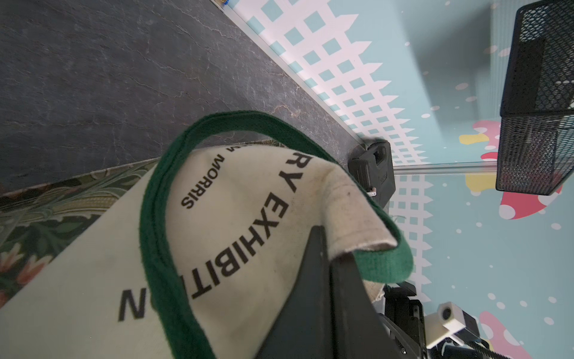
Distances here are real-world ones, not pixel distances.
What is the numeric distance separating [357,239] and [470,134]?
0.682 m

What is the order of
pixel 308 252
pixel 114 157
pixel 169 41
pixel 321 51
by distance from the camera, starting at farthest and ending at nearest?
pixel 321 51
pixel 169 41
pixel 114 157
pixel 308 252

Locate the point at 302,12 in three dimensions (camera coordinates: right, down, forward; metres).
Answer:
(0.025, -0.253, 0.332)

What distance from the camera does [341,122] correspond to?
58.9cm

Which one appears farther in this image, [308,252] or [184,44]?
[184,44]

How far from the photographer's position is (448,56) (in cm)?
35.1

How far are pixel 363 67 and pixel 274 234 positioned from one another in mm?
407

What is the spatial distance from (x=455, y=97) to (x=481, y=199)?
0.448m

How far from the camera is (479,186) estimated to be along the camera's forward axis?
685mm

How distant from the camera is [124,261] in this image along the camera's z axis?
0.363 feet

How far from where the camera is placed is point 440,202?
74.3 centimetres

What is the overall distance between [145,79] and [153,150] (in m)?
0.090

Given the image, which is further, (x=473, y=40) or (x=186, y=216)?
(x=473, y=40)

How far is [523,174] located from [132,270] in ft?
1.800

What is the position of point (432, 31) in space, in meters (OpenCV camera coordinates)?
(0.231, -0.217, 0.321)

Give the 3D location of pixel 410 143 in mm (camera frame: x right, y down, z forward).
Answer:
(386, -98, 634)

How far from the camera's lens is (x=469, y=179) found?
702mm

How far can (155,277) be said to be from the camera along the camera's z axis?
0.099 m

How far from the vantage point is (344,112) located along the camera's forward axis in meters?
0.552

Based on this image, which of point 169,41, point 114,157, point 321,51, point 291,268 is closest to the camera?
point 291,268

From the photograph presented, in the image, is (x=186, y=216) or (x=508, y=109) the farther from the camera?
(x=508, y=109)

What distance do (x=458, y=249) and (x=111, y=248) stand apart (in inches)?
36.53

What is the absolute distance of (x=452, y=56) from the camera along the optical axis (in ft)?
1.147
